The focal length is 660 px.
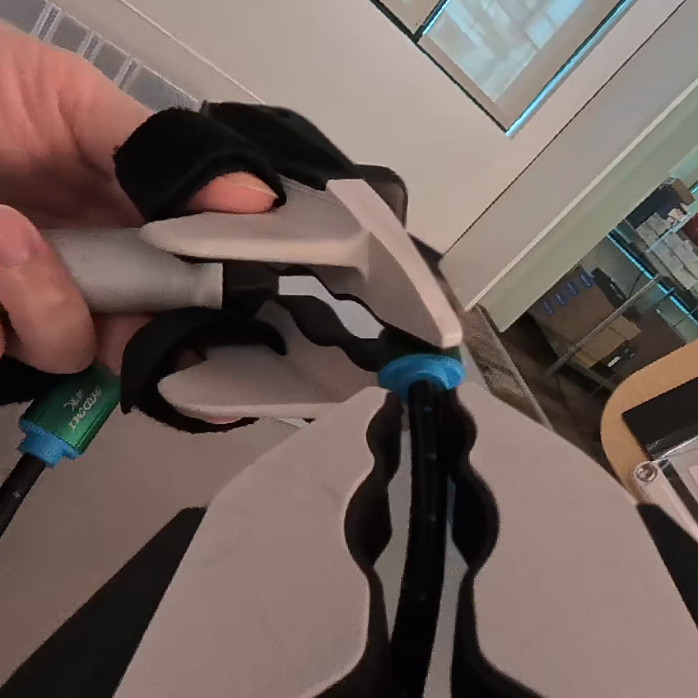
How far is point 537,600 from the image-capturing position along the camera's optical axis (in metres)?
0.074

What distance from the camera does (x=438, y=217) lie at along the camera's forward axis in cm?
365.4

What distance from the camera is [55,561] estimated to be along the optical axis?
26.1 centimetres

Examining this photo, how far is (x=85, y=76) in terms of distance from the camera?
0.617 ft

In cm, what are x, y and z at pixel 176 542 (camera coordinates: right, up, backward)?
(-2.2, -2.7, -9.0)

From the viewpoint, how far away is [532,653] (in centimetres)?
6.7

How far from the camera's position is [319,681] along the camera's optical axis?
0.067m

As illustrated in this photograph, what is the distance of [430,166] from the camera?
11.283 ft

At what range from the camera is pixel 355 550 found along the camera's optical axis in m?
0.088

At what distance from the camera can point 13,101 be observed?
0.598ft
